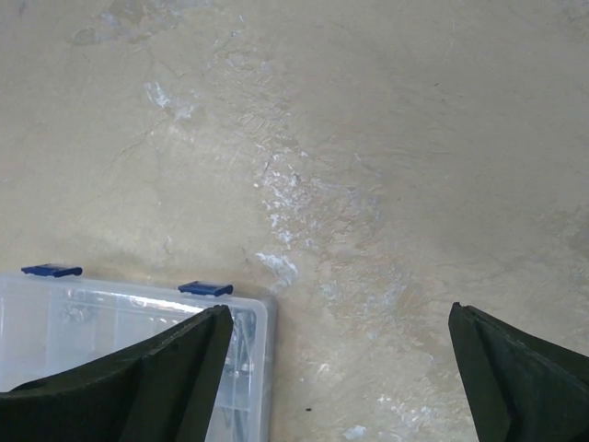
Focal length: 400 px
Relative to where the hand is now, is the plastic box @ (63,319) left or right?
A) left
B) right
A)
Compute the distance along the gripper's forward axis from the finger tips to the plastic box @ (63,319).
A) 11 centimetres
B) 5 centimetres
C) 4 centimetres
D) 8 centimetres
D)
